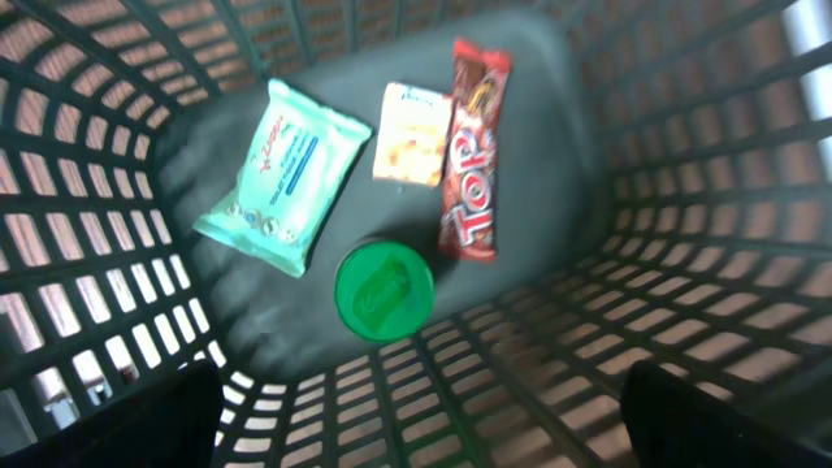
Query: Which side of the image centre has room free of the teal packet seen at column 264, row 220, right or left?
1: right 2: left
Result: 1
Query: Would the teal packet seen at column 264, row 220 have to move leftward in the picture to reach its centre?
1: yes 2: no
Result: 2
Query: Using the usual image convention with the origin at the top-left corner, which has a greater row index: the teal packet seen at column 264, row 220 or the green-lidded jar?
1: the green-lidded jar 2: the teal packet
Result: 1
